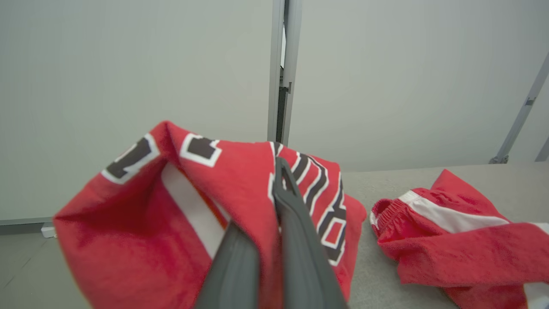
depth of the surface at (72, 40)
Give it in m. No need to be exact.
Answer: roughly 0.47 m
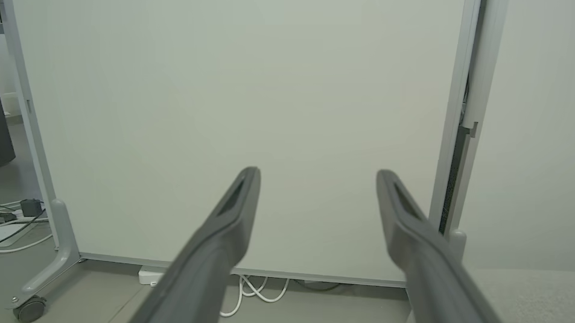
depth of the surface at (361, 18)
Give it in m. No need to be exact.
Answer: roughly 0.55 m
